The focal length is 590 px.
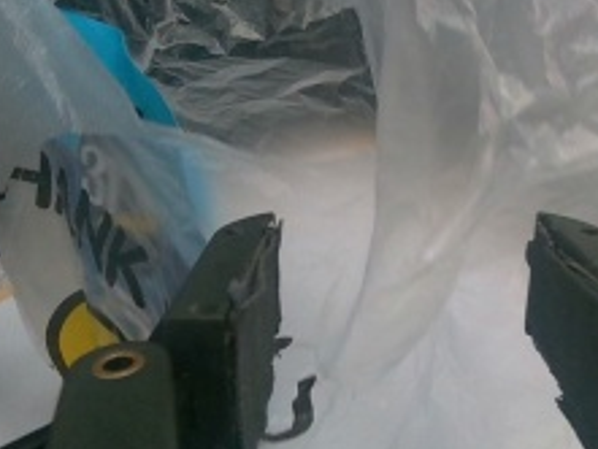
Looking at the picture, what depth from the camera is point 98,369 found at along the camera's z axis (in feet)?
0.221

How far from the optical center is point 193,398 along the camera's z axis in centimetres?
7.3

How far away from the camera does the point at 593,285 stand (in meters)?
0.080

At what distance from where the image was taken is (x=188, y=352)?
70 mm

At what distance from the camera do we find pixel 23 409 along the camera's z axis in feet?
1.293

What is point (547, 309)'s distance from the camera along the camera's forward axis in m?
0.093

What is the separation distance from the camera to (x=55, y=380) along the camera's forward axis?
0.410 m

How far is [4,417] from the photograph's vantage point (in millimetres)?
390
